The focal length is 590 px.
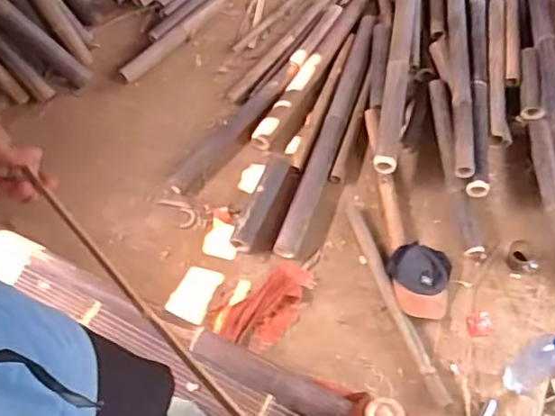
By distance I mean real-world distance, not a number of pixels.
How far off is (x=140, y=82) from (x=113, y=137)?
0.766 ft

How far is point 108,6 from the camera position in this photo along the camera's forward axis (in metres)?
2.219

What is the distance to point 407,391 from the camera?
1592mm

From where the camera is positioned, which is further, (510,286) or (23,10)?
(23,10)

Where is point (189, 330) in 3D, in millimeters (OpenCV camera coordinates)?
(-205, 286, 1373)

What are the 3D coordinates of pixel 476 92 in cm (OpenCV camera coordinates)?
(65.9, -38.4, 194.2)

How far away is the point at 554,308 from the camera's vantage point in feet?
5.570

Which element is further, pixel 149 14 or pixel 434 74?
pixel 149 14

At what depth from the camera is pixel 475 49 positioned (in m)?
2.062

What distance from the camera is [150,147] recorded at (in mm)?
2032

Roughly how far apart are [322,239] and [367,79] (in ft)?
2.117

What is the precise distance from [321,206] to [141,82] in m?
0.825

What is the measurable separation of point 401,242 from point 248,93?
30.58 inches

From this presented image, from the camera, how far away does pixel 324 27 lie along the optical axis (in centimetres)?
221.6

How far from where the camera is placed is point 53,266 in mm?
1452

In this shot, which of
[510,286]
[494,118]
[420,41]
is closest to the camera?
[510,286]

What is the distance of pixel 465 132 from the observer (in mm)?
1856

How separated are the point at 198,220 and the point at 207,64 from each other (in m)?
0.639

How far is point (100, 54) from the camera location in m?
2.252

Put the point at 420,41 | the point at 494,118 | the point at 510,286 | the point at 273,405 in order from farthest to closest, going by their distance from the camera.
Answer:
the point at 420,41, the point at 494,118, the point at 510,286, the point at 273,405

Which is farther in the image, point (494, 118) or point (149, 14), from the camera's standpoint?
point (149, 14)

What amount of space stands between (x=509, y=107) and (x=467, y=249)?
560 millimetres

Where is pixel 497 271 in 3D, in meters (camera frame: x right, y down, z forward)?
(0.663, 0.191, 1.760)
